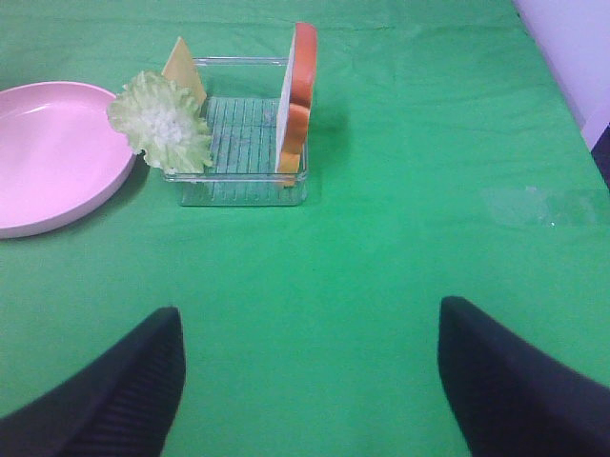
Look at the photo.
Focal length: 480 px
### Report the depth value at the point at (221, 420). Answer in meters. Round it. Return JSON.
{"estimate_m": 0.33}

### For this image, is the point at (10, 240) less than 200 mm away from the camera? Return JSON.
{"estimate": false}

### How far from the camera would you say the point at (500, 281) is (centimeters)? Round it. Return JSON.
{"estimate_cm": 41}

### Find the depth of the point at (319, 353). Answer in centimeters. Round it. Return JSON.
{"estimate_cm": 36}

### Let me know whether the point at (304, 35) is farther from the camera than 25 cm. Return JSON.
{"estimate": true}

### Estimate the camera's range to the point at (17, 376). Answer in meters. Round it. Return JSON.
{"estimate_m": 0.35}

